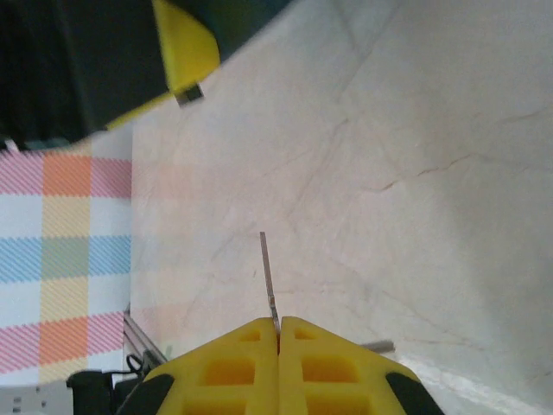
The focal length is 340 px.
By my estimate, the spot at pixel column 546, row 205 is 12.9 centimetres from the camera.
Comparing the spot at pixel column 60, row 374 with the spot at pixel column 490, row 361, the nearer to the camera is the spot at pixel column 490, row 361.
The depth of the spot at pixel column 133, row 254 exceeds that of the spot at pixel column 425, row 280 by 53.3 centimetres.
From the viewpoint of this photo, the spot at pixel column 200, row 94 is 16.8 centimetres away.
The spot at pixel column 546, row 205 lies at a distance from the spot at pixel column 490, row 361 of about 7.0 centimetres.
Relative to the camera, the spot at pixel column 400, row 324 sits at a depth of 18.1 centimetres.
A string stretched from the spot at pixel column 400, row 324 to the spot at pixel column 133, row 254 would measure 63.3 centimetres.
distance from the spot at pixel column 60, row 374 to the spot at pixel column 425, row 280 is roughly 81.5 centimetres
